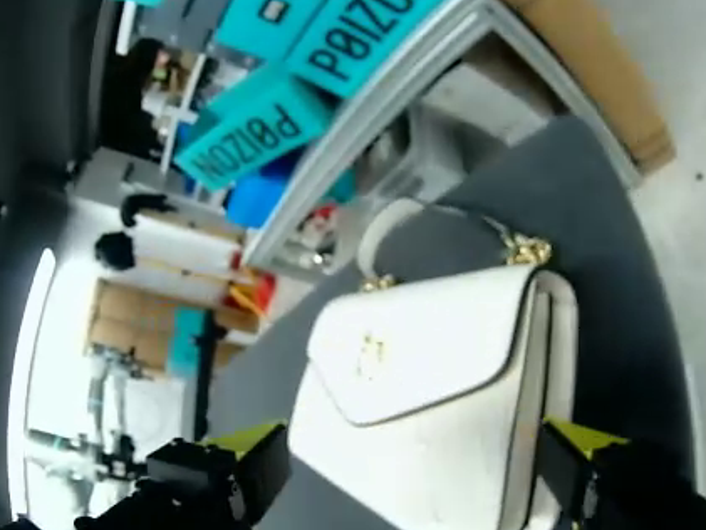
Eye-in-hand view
Camera-to-pixel column 500, row 524 range? Answer: 3.9in
How far away from the viewer does pixel column 565, row 160 sit? Answer: 7.3in
Which lies at the greater depth: pixel column 410, row 41 or the small gold fitting at column 530, row 252? Answer: pixel column 410, row 41
Say how much deeper pixel column 648, row 44 sits than pixel column 267, row 440. Answer: 26.0in
Which is at less depth: pixel column 351, row 103 or pixel column 151, row 410? Answer: pixel column 351, row 103
